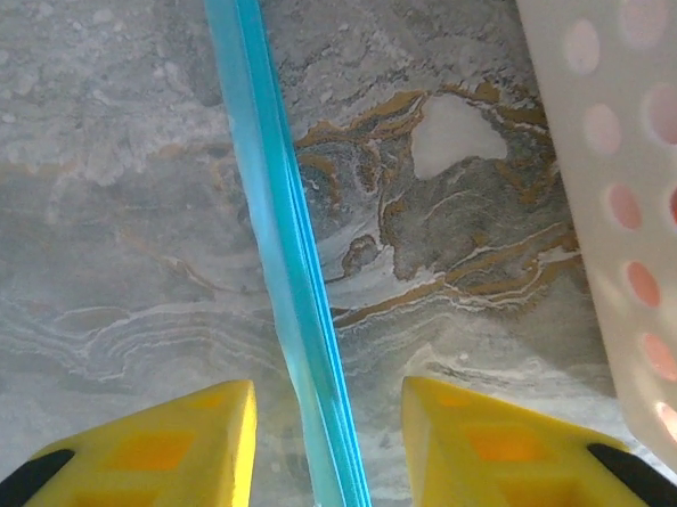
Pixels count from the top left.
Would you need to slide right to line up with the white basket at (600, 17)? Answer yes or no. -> yes
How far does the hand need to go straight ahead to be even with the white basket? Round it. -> about 1 cm
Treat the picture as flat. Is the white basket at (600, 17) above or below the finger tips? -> above
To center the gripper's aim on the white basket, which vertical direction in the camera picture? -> up
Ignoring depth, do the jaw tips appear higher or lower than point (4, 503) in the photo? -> higher
